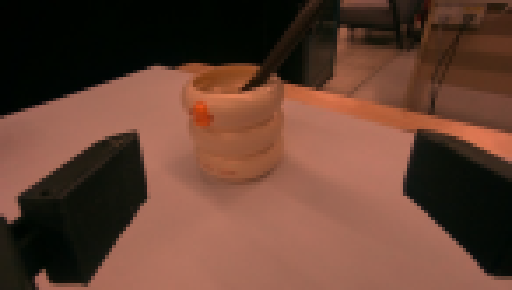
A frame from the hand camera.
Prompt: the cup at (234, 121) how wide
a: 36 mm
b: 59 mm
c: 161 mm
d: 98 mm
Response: d: 98 mm

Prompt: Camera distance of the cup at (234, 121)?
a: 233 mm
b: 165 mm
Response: a: 233 mm

